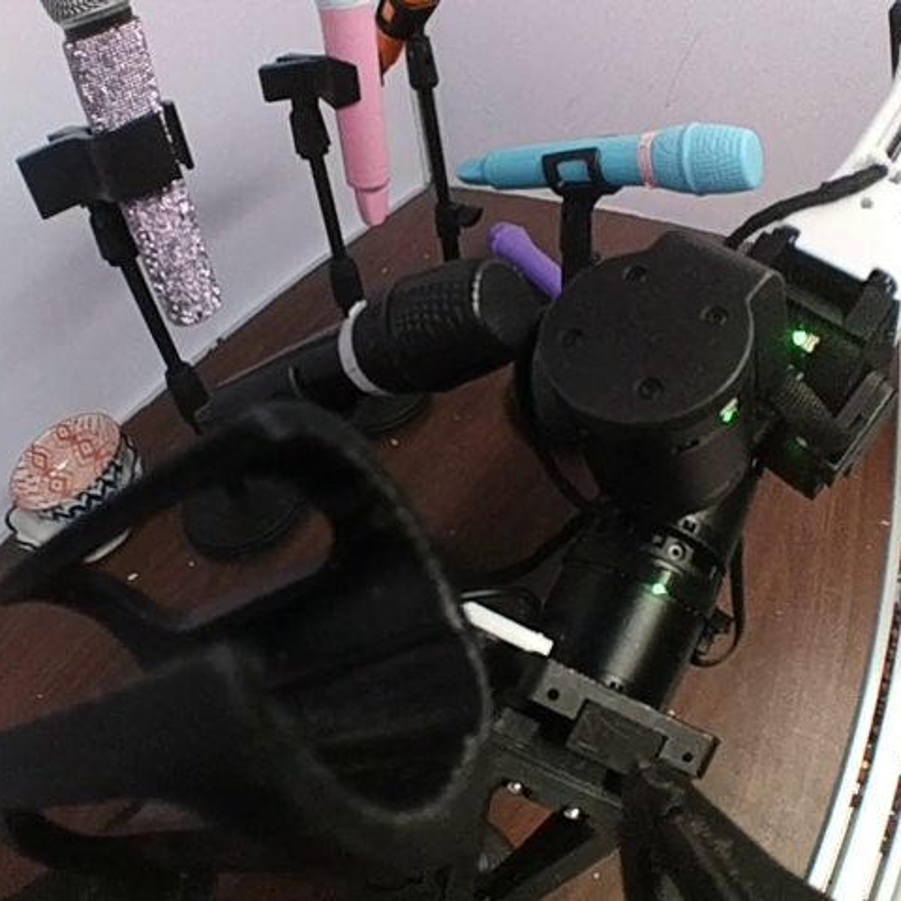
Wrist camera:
<question>If the blue microphone at pixel (686, 158) is nudged a bit to the left in the camera view, does the horizontal gap between it and the black microphone at pixel (453, 323) shrink?</question>
<answer>Yes.</answer>
<question>Suppose the blue microphone at pixel (686, 158) leans over sideways onto the black microphone at pixel (453, 323). Which side of the blue microphone at pixel (686, 158) should be propped, right or left, camera's view?</question>
<answer>Left.</answer>
